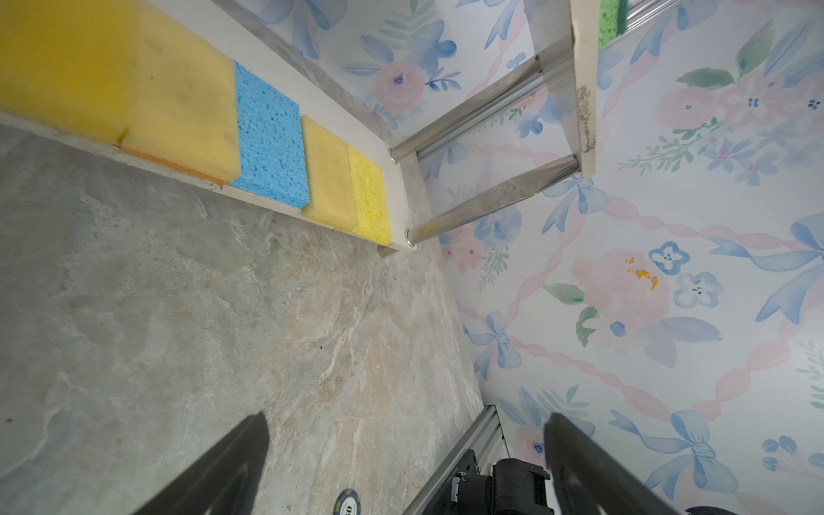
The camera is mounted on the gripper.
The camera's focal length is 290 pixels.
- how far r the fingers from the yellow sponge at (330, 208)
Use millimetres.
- It's 267 mm.
